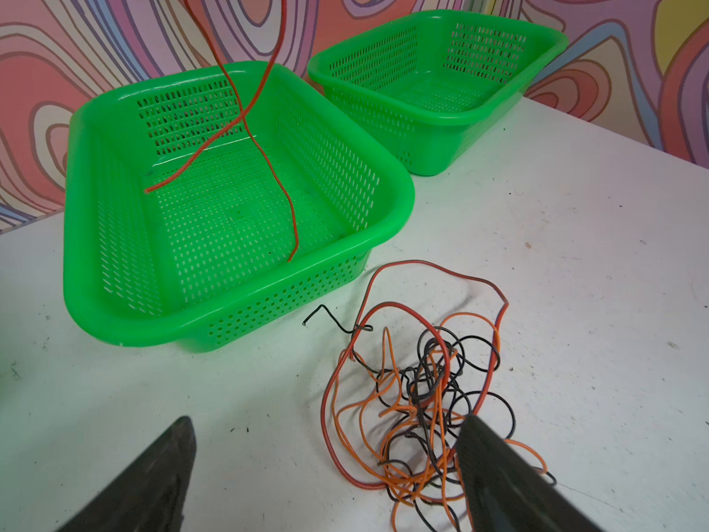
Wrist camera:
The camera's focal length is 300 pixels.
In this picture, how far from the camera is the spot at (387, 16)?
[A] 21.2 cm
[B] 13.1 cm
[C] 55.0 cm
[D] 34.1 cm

C

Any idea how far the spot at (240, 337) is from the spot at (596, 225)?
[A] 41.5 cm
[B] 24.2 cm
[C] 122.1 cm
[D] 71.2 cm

A

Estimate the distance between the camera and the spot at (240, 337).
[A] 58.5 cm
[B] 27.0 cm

B

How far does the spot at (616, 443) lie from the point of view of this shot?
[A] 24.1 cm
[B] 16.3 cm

A

